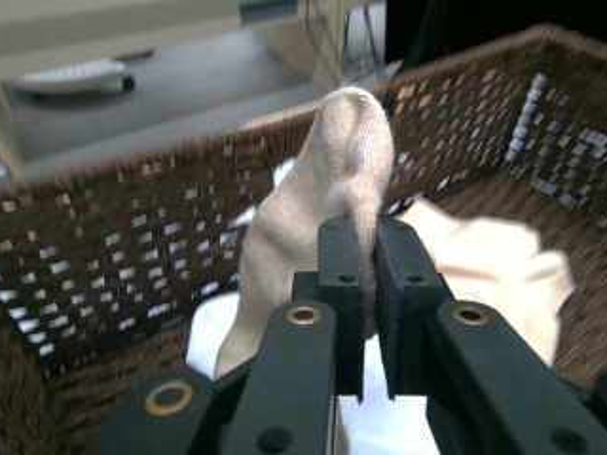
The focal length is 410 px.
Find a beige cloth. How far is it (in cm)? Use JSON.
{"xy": [505, 275], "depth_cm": 25.2}
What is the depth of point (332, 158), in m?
0.111
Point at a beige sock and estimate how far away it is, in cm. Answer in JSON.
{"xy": [283, 228], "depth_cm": 12.7}
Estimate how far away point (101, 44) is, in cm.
118.9
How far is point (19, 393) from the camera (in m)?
0.173
